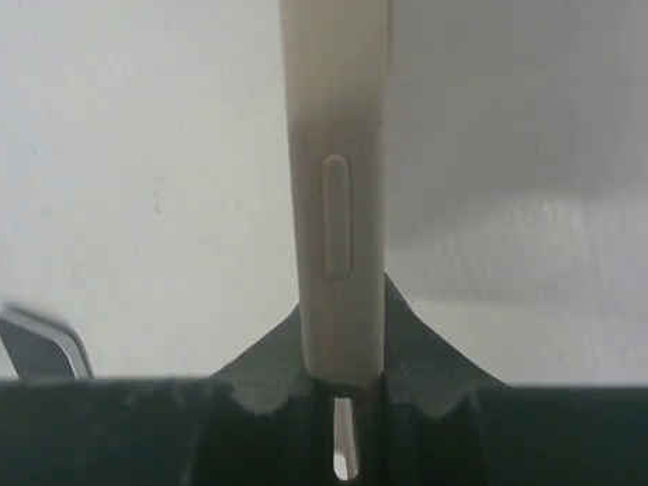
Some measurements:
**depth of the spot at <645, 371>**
6.8 inches

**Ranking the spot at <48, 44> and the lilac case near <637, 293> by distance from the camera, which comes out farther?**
Lilac case not found

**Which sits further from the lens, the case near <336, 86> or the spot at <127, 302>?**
The spot at <127, 302>

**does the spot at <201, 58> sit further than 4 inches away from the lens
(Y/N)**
Y

